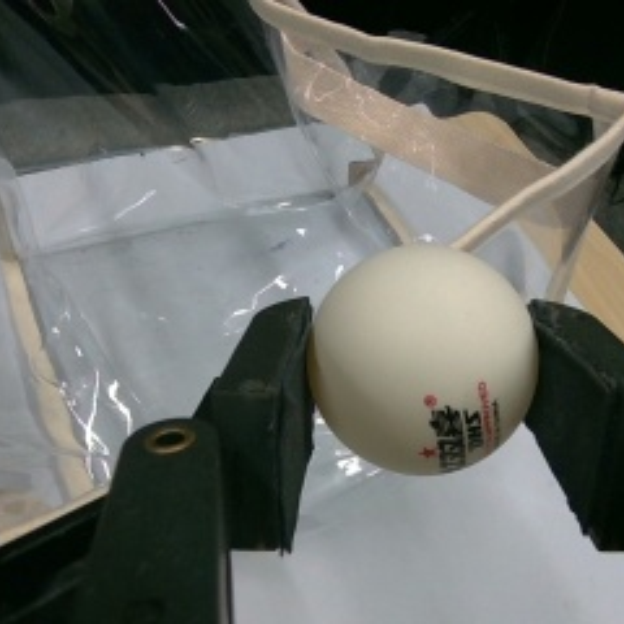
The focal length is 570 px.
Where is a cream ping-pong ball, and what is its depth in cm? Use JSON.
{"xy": [422, 362], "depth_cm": 8.0}
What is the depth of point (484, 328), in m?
0.084
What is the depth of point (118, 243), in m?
0.356
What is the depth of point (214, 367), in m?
0.323
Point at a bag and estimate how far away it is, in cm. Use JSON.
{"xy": [131, 170], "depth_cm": 39.0}
